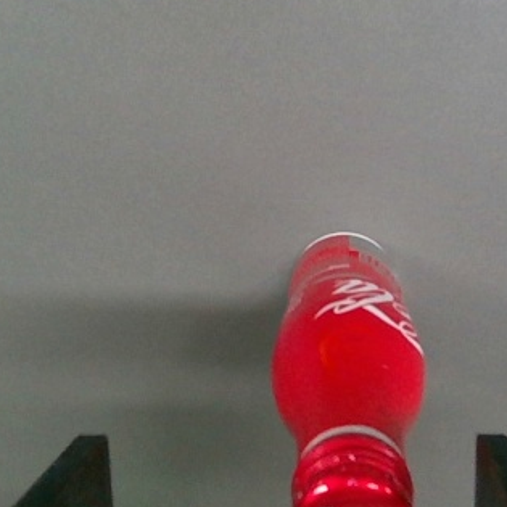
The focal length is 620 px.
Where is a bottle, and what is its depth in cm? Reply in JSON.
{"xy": [346, 370], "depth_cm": 16.2}
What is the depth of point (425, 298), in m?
0.316
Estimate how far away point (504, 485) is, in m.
0.111
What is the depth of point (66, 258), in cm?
31.0
